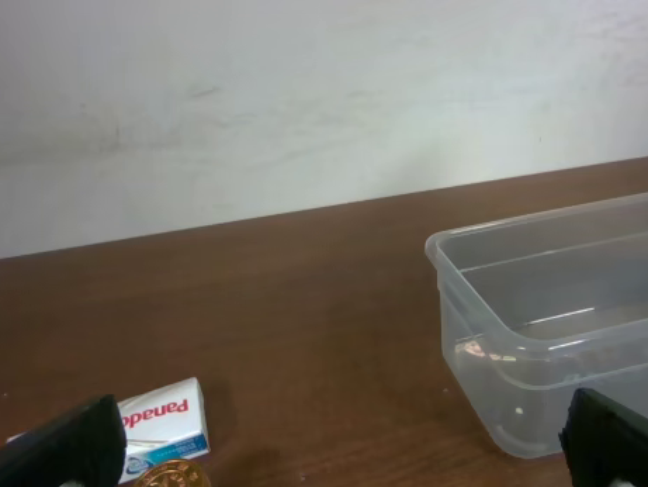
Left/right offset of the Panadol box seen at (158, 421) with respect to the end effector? From here, 12.0cm left.
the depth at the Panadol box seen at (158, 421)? 28.8cm, roughly.
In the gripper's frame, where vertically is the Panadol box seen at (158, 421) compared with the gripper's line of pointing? You need 15.0cm down.
